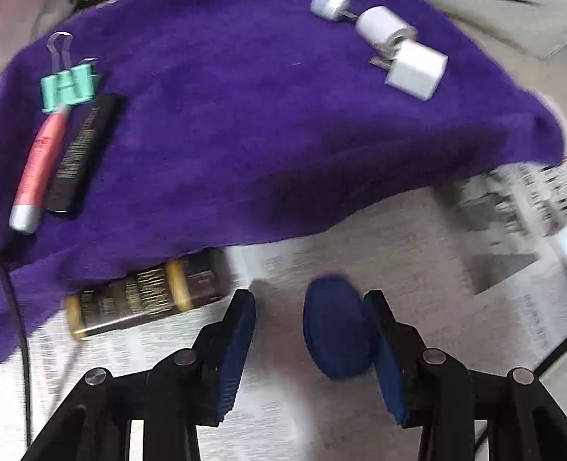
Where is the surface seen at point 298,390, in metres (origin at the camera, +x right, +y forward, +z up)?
(0.005, 0.116, -0.066)

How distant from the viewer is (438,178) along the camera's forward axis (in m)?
0.14

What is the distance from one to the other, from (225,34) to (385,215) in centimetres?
16.7

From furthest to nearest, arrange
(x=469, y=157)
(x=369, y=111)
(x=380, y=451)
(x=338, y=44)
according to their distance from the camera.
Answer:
(x=338, y=44) → (x=369, y=111) → (x=469, y=157) → (x=380, y=451)

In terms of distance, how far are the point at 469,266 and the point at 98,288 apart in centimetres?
17.7

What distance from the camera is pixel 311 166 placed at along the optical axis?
0.11 metres

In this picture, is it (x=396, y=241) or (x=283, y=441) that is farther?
(x=396, y=241)

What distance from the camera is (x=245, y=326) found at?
106mm

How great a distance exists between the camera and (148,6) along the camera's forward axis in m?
0.18

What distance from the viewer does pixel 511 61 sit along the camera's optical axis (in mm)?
210

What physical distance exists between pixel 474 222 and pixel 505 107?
7.7cm

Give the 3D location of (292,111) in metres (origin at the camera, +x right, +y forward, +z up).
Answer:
(0.004, 0.161, 0.065)

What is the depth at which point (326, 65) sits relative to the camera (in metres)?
0.18

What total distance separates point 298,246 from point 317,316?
35 millimetres

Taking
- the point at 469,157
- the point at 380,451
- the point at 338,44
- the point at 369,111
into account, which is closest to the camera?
the point at 380,451

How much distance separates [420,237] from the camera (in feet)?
0.47

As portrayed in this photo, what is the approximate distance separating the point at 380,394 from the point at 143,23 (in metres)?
0.28

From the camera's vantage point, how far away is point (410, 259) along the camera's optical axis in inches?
5.42

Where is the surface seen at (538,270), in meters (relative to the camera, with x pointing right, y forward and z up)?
(0.147, 0.134, -0.025)

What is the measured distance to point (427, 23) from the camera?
0.17 m

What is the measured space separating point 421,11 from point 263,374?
0.854 feet

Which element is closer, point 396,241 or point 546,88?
point 396,241

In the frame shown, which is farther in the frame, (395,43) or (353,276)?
(395,43)
